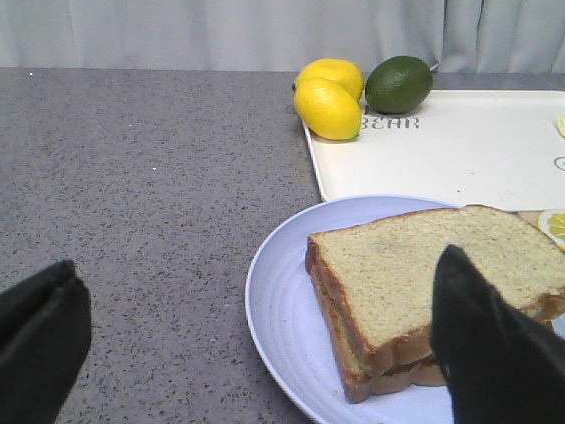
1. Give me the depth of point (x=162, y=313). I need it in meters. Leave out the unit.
0.332
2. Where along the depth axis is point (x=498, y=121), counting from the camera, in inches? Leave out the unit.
23.4
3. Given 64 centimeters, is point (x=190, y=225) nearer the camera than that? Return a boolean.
True
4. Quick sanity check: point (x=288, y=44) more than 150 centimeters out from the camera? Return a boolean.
False
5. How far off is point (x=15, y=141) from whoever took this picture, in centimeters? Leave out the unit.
51.4
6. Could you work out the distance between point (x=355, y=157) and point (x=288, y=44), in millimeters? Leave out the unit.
268
